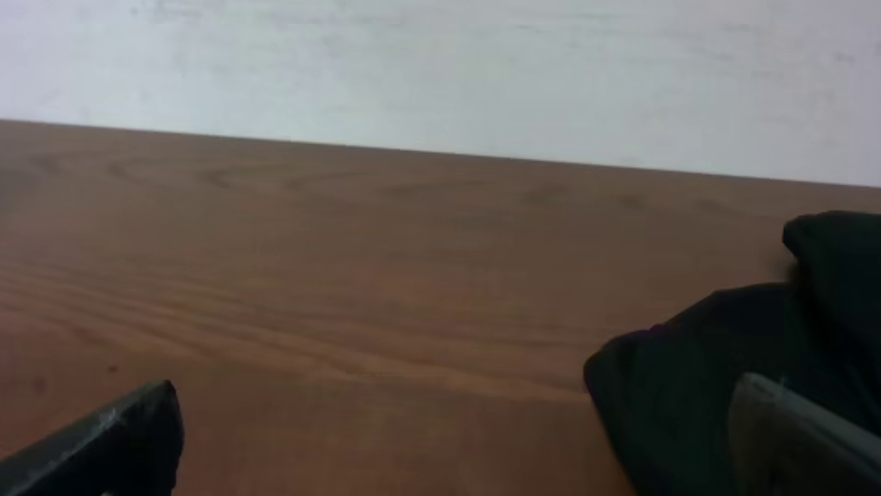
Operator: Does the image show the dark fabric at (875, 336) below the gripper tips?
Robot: No.
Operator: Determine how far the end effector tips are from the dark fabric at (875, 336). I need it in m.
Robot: 0.342 metres.
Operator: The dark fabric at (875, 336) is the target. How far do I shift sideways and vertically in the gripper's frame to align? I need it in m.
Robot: Right: 0.250 metres, then down: 0.126 metres.
